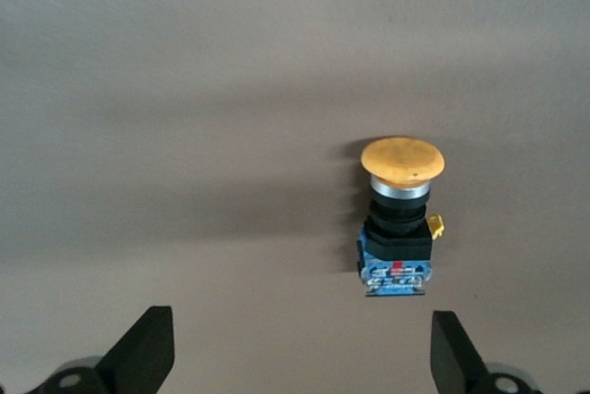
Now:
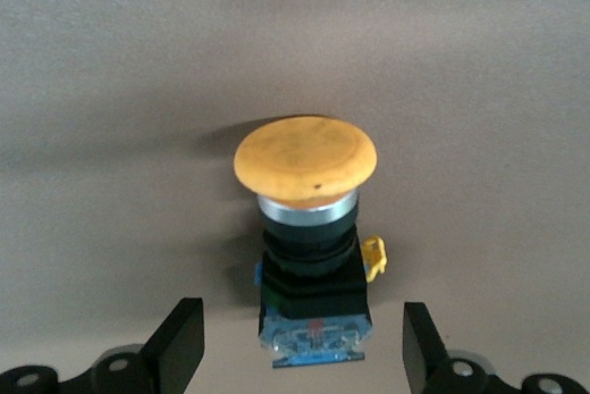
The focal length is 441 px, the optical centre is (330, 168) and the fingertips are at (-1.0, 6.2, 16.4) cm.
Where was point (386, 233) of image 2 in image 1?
[442, 213]
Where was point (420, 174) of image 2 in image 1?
[464, 177]
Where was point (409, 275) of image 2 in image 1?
[453, 245]
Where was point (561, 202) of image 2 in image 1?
[556, 201]
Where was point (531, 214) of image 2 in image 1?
[536, 208]
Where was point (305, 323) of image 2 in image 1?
[391, 264]
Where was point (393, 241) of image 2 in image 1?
[445, 219]
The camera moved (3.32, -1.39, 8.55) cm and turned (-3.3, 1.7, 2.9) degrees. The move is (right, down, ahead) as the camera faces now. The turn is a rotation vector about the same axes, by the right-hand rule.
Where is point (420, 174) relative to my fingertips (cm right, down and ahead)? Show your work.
Match in image 1: (464, 177)
Lens distortion: small
Corrected for the turn = (464, 177) rotated by (3.3, -1.7, -2.9) degrees = (450, 145)
Disparity in x = 450 − 420 = 30 px
Pixels from centre = 450 − 330 = 120 px
Depth = (focal length × move right − pixels from centre × move ahead) ÷ disparity = (441 × 3.32 − 120 × 8.55) ÷ 30 = (1464.12 − 1026) ÷ 30 = 438.12 ÷ 30 = 14.6 cm
Right of the camera = (x − centre x) × depth ÷ focal length = (420 − 330) × 14.6 ÷ 441 = 3.0 cm
Down from the camera = (y − centre y) × depth ÷ focal length = (174 − 168) × 14.6 ÷ 441 = 0.2 cm
Offset = (right, down, depth) − fingertips = (3.0, 0.2, 14.6) − (-1.0, 6.2, 16.4) = (4.0, -6.0, -1.8) cm
If I closed now, would that point be between the fingertips? no
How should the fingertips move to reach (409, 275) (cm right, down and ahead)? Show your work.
Match in image 1: (453, 245)
Lens distortion: small
Corrected for the turn = (453, 245) rotated by (3.3, -1.7, -2.9) degrees = (441, 213)
Disparity in y = 213 − 275 = -62 px
Pixels from centre = 213 − 168 = 45 px
Depth = (focal length × move down − pixels from centre × move ahead) ÷ disparity = (441 × (-1.39) − 45 × 8.55) ÷ (-62) = (-612.99 − 384.75) ÷ (-62) = -997.74 ÷ (-62) = 16.1 cm
Right of the camera = (x − centre x) × depth ÷ focal length = (409 − 330) × 16.1 ÷ 441 = 2.9 cm
Down from the camera = (y − centre y) × depth ÷ focal length = (275 − 168) × 16.1 ÷ 441 = 3.9 cm
Offset = (right, down, depth) − fingertips = (2.9, 3.9, 16.1) − (-1.0, 6.2, 16.4) = (3.9, -2.3, -0.3) cm
If I closed now, would that point be between the fingertips? no
